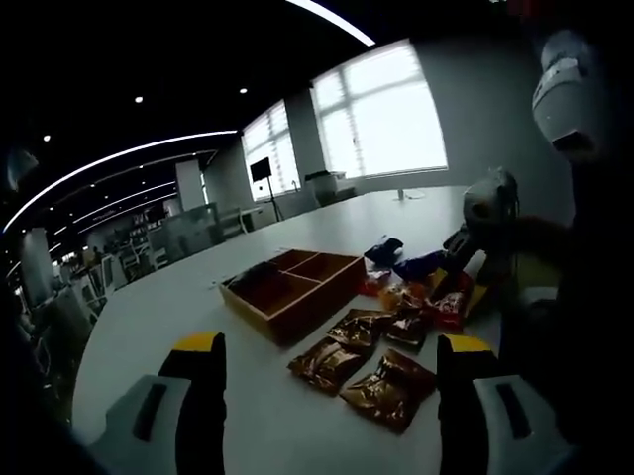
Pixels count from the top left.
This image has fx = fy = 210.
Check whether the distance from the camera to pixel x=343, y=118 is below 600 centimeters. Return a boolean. True
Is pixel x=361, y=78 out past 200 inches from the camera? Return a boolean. False
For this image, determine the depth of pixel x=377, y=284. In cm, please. Approximately 32.4 centimeters
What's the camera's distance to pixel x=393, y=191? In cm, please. Approximately 182.3 centimeters
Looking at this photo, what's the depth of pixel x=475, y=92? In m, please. Approximately 1.332 meters
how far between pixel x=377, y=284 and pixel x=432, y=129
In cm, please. Approximately 233.5 centimeters
